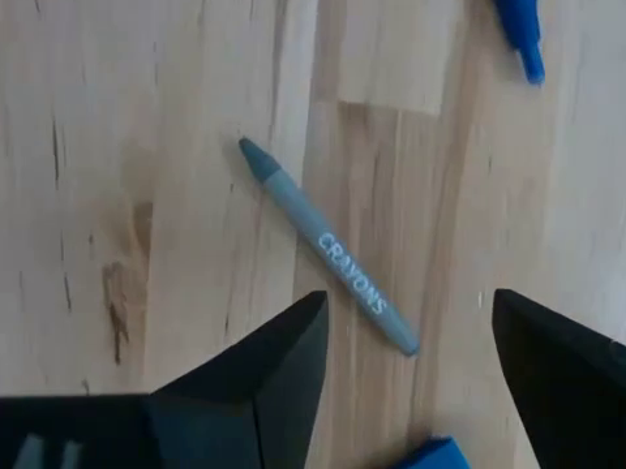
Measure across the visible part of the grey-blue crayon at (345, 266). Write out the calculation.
Physical size ≈ 9.0 cm
Edge pixels: (242, 138), (415, 353)
Size in pixels = √((415 − 242)² + (353 − 138)²) = 276 px
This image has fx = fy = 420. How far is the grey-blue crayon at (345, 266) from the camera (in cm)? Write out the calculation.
Depth = focal length × physical size ÷ size in pixels = 420 × 9.0 ÷ 276 = 13.7 cm
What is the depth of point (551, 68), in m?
0.148
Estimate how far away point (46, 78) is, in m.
0.118
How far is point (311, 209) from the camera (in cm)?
13.4
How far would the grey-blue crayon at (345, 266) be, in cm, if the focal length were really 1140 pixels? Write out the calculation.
Depth = focal length × physical size ÷ size in pixels = 1140 × 9.0 ÷ 276 = 37.2 cm
